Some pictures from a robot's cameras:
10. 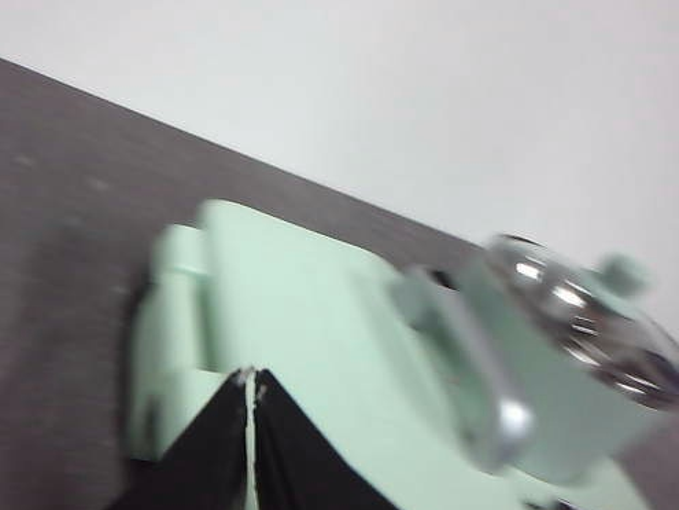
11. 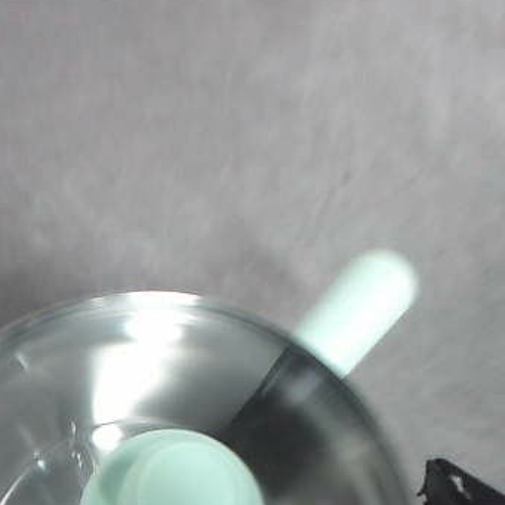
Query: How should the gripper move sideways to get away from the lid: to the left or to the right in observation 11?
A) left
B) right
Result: B
